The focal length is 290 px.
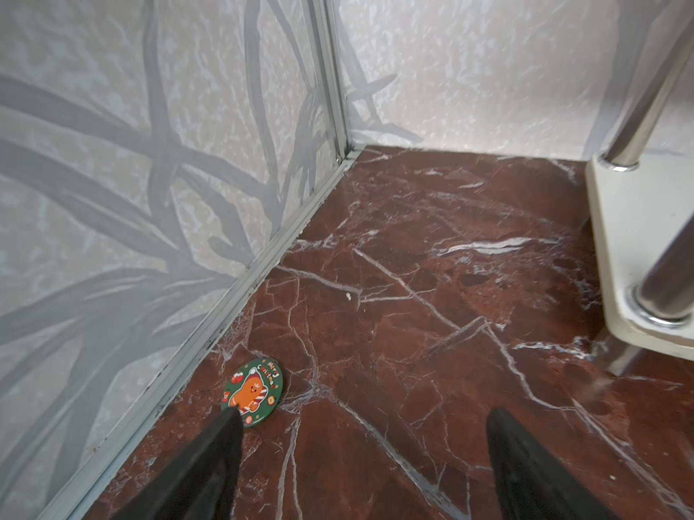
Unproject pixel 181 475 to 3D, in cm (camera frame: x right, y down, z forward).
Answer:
(-3.7, 4.6, 7.0)

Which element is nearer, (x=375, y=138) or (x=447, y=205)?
(x=447, y=205)

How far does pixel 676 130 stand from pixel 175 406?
61.8cm

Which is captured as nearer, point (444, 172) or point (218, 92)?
point (218, 92)

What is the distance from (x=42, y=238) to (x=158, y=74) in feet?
0.520

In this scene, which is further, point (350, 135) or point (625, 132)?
point (350, 135)

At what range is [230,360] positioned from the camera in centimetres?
26.4

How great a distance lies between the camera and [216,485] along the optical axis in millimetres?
84

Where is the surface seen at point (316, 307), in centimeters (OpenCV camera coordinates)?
(-2.8, 4.2, 28.7)

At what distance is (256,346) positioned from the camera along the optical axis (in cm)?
27.0

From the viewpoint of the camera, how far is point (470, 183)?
378mm

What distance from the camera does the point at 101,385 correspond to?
0.929 feet

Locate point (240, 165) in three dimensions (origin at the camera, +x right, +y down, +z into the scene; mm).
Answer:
(-132, -110, 376)

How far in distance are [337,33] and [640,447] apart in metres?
0.545

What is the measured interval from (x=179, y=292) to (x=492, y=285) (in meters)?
0.326

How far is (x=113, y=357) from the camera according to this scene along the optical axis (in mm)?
288

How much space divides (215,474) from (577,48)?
500mm

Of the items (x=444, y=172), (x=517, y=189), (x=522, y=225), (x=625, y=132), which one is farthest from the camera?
(x=444, y=172)

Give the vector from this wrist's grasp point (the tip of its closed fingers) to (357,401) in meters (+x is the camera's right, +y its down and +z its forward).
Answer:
(0.002, 0.049, 0.127)

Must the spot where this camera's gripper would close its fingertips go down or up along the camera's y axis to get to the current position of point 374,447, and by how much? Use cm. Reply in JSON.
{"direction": "down", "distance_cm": 6.9}

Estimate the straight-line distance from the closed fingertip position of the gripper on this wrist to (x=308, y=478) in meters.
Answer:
0.134

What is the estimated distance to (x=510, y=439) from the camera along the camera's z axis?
76 millimetres

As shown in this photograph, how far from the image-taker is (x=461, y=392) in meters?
0.210

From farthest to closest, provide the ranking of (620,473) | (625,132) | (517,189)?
(517,189)
(625,132)
(620,473)

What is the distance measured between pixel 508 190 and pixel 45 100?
43.6cm

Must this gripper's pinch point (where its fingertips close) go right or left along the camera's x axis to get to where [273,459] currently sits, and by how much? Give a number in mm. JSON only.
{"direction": "left", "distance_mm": 56}

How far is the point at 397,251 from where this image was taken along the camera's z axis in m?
0.318
